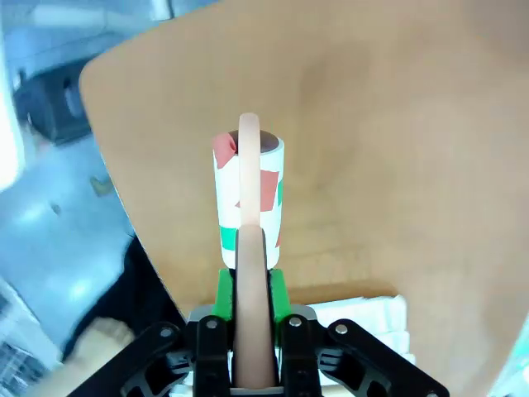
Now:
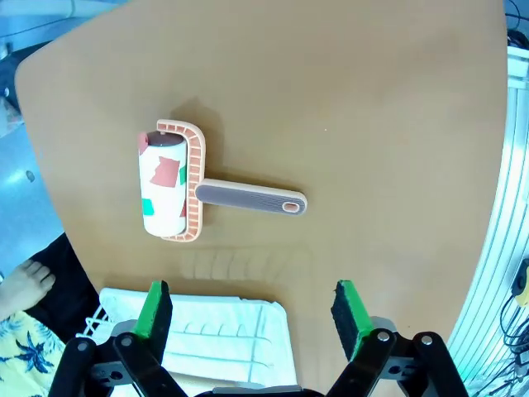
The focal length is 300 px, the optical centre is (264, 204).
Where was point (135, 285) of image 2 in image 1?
hidden
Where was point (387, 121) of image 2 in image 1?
[498, 107]
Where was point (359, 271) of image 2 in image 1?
[474, 251]
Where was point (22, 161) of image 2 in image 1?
[47, 193]
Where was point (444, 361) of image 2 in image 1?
on the gripper
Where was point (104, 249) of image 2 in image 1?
[202, 269]
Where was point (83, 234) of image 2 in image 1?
[175, 255]
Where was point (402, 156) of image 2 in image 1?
[509, 138]
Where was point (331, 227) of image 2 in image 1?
[454, 211]
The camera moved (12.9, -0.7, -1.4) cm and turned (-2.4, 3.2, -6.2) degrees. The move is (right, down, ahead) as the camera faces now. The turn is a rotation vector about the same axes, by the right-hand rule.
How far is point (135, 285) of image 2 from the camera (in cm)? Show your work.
Same point in image 1: hidden, so can't triangulate
Estimated depth ≈ 44.1 cm
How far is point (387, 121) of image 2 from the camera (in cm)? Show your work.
Same point in image 1: (498, 107)
Lens distortion: too large to triangulate
Estimated depth ≈ 26.1 cm
